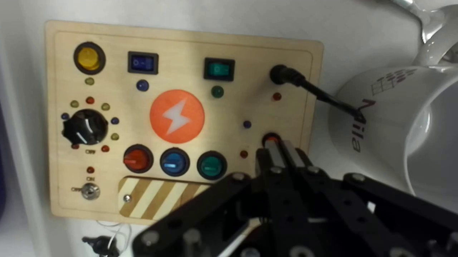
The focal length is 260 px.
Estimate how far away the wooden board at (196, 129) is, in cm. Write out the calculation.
Real size ≈ 19.2 cm
Edge pixels: (48, 118), (309, 138)
Apparent size = √((309 − 48)² + (138 − 118)²) = 262 px
Depth = focal length × real size / apparent size = 260 × 19.2 / 262 = 19.1 cm
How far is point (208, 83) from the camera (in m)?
0.185
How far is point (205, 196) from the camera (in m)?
0.107
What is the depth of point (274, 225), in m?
0.086
